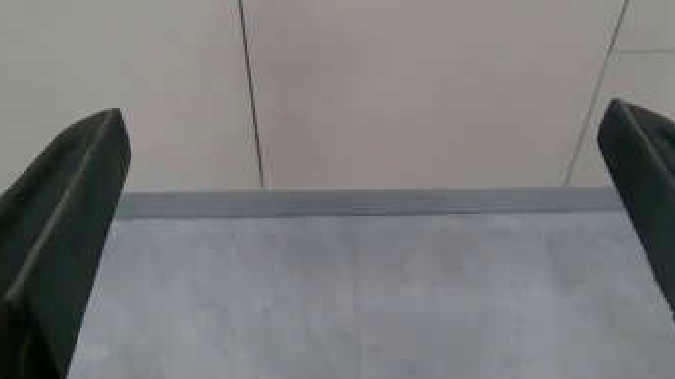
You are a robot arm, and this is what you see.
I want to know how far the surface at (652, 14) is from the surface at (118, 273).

784 millimetres

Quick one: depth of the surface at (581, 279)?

932 millimetres

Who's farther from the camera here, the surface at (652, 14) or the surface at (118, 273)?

the surface at (118, 273)

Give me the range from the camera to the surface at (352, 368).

840 millimetres

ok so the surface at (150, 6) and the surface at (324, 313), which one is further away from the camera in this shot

the surface at (324, 313)

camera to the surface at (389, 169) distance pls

873 millimetres

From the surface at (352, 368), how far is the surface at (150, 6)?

509 millimetres

